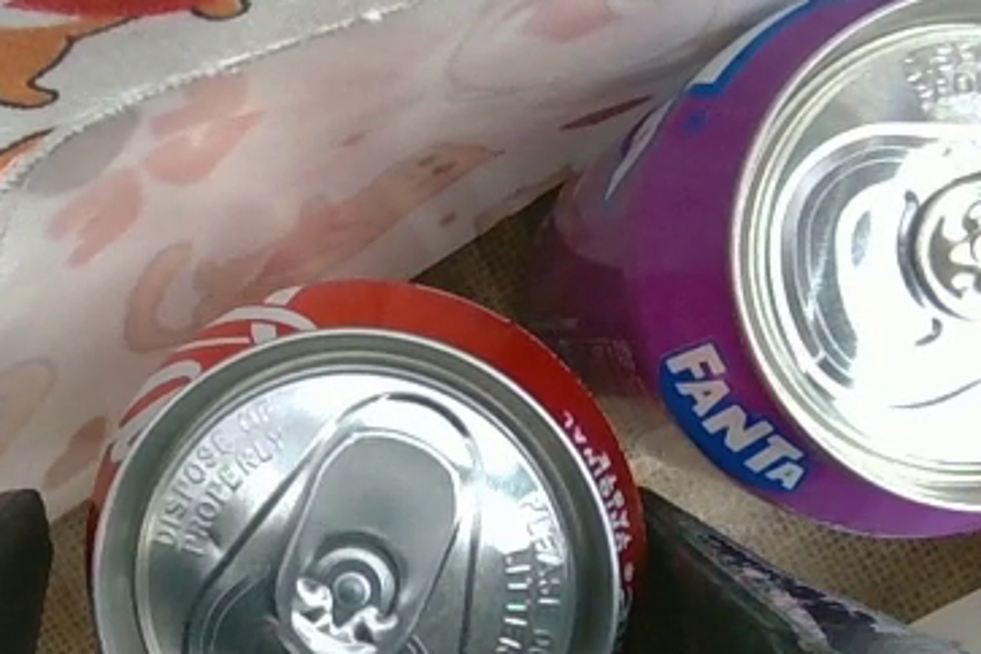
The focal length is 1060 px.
the purple Fanta can near <882, 258> L-R distance from jaws (centimeters; positive means right) = 6
the red can near <366, 541> depth (from camera) (centimeters) = 11
